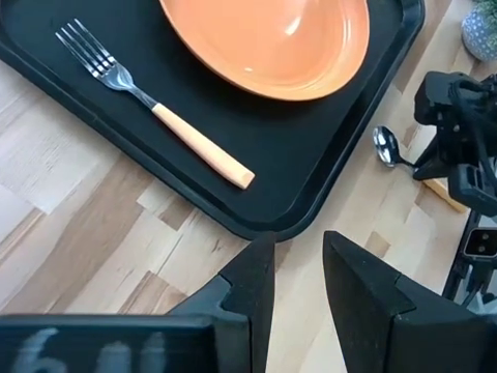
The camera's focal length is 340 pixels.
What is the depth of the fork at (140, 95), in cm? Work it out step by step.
Physical span ≈ 21.2 cm
Endpoints: (62, 27), (245, 187)
Span in pixels = √((245 − 62)² + (187 − 27)²) = 243 px
Depth = focal length × physical span / span in pixels = 340 × 21.2 / 243 = 29.7 cm
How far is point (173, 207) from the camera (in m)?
0.304
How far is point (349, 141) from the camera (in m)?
0.377
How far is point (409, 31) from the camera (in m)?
0.463
